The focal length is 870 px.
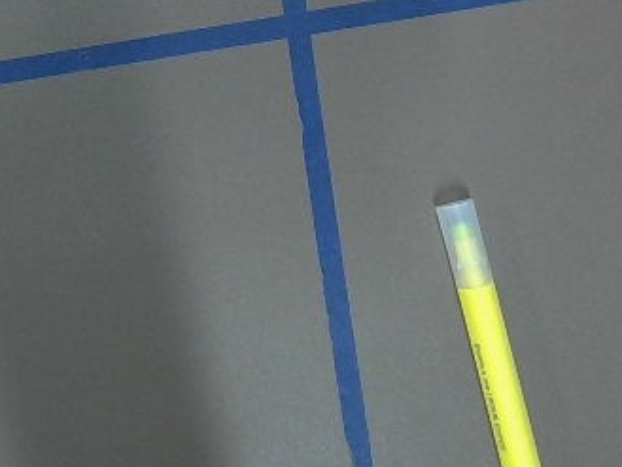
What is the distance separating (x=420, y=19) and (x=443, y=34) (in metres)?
0.012

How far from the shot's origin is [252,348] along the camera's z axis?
1.264 feet

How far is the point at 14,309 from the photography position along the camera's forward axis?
38.0cm

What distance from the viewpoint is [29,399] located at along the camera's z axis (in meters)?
0.384

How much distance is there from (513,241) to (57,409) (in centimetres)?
21.2

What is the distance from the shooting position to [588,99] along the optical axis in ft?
1.245

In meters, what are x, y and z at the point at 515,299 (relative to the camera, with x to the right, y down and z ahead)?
(0.086, 0.028, 0.387)

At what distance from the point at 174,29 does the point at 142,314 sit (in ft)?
0.413

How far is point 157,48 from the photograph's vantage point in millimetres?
370

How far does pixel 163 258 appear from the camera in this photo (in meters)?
0.380

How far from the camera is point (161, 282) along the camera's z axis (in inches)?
15.00

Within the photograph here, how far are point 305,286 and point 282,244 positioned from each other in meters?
0.021

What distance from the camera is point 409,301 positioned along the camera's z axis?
1.266 ft

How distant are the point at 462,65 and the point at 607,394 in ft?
0.501

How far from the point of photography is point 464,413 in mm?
392

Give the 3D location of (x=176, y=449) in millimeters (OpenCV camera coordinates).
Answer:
(-59, 95, 389)

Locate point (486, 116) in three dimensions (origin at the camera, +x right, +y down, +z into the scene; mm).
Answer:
(74, -50, 379)

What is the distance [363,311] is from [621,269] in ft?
0.358
